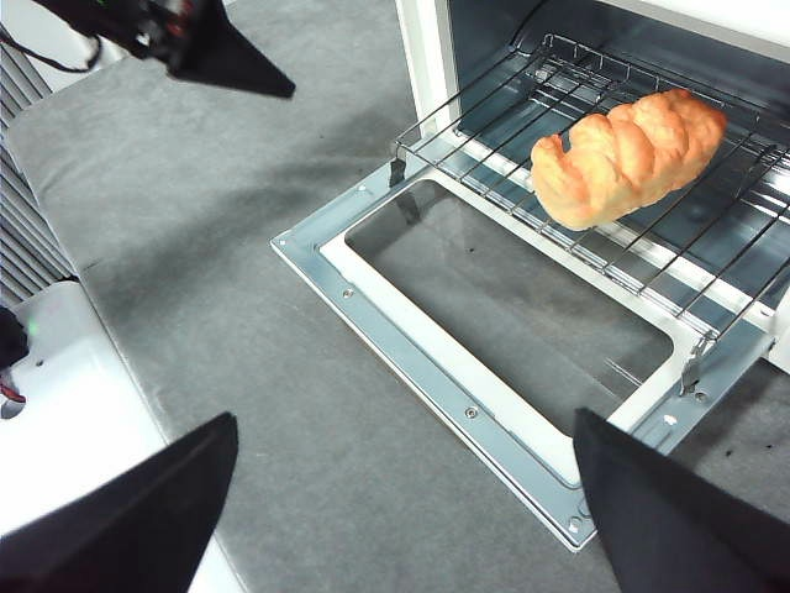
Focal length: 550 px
If we want the gripper closer to the loaf seen at [627, 155], do we nudge it right or left?
right
State whether the gripper appears to the left or right of the rack bars seen at [691, 267] in the photo.
left
To reach the loaf seen at [627, 155], which vertical direction in the picture must the rack bars seen at [691, 267] travel?
up
